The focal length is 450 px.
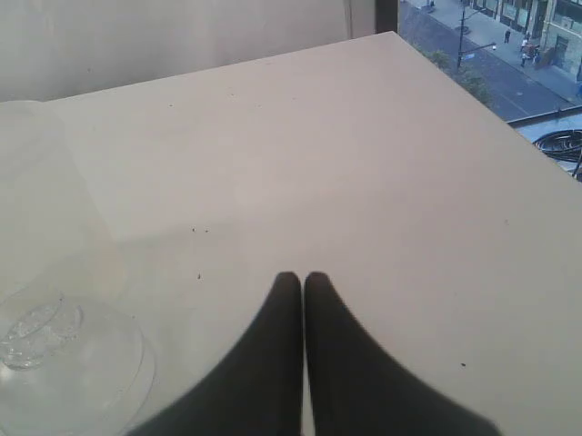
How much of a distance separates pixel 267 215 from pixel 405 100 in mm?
267

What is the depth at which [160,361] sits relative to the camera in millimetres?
299

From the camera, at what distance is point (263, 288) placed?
0.340m

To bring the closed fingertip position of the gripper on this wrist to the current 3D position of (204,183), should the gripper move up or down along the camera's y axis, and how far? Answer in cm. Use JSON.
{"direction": "up", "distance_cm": 5.0}

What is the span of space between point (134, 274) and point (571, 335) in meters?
0.316

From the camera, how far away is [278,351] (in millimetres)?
79

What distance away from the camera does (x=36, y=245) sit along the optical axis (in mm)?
323

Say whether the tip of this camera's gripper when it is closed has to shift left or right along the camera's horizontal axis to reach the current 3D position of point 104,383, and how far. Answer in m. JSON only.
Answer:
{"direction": "left", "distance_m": 0.117}

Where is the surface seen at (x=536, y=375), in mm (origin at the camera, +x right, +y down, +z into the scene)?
(144, 103, 264)

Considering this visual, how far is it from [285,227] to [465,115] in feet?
0.883

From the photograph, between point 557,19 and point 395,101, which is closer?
point 395,101

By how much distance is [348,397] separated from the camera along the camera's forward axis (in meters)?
0.065

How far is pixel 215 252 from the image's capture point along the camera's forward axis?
0.377 metres

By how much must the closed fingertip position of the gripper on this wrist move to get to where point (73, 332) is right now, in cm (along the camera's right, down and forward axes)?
(-13.2, 4.7, 15.2)

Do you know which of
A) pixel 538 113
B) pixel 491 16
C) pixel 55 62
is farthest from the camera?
pixel 491 16

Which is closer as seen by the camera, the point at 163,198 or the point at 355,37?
the point at 163,198

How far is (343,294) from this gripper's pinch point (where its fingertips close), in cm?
21.3

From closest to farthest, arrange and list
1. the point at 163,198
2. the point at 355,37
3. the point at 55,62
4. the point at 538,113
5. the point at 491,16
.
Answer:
the point at 163,198, the point at 55,62, the point at 355,37, the point at 538,113, the point at 491,16

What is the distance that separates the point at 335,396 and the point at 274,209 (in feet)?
1.156

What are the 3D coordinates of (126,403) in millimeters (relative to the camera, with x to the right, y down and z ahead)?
(-99, 125, 276)

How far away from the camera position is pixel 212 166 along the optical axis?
488mm

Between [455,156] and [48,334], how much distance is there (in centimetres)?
38.2

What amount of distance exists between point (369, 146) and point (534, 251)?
7.89 inches

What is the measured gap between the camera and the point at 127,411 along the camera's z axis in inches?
10.73

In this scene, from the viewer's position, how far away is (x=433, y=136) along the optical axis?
490mm

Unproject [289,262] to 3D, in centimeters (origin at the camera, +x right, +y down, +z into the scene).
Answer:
(0.0, 5.1, 35.9)
